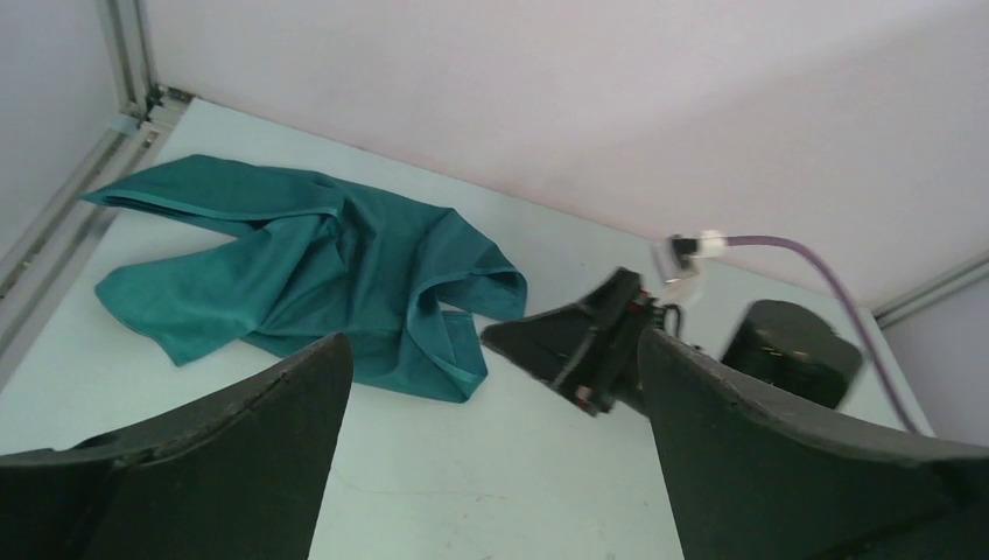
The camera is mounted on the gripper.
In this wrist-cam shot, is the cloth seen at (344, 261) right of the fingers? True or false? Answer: False.
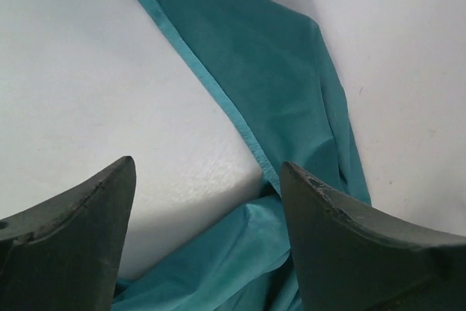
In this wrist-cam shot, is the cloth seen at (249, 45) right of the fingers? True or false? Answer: True.
